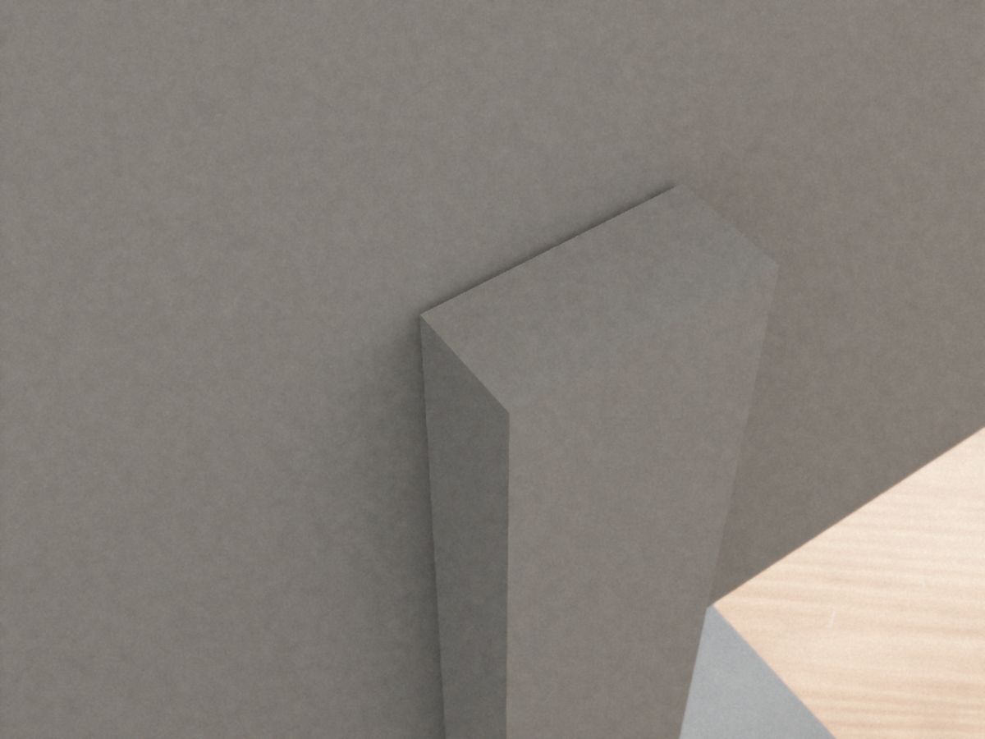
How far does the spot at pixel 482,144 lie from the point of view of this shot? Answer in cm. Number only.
21.4
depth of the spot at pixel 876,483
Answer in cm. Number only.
41.1
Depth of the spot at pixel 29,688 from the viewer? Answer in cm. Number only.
23.5
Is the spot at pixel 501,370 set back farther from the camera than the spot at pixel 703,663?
No
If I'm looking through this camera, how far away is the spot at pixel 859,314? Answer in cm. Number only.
33.1
